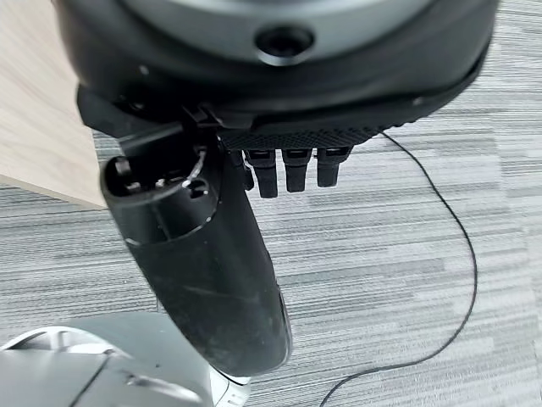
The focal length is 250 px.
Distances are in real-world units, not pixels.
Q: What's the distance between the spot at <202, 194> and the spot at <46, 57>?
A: 0.504 m.
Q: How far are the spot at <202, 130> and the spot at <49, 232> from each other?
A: 0.583 m.
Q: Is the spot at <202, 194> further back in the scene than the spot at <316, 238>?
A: No.
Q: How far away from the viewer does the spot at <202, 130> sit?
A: 0.065 m.
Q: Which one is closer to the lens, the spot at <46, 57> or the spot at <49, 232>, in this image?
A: The spot at <46, 57>.
